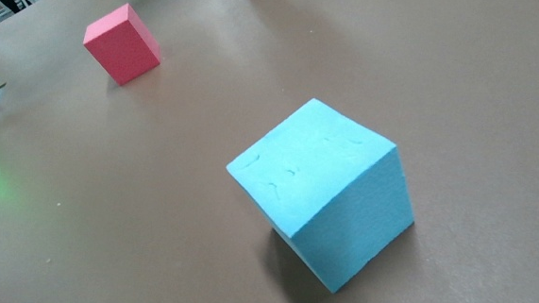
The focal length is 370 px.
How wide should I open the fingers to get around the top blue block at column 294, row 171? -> 6 cm
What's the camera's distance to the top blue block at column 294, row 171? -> 16 cm
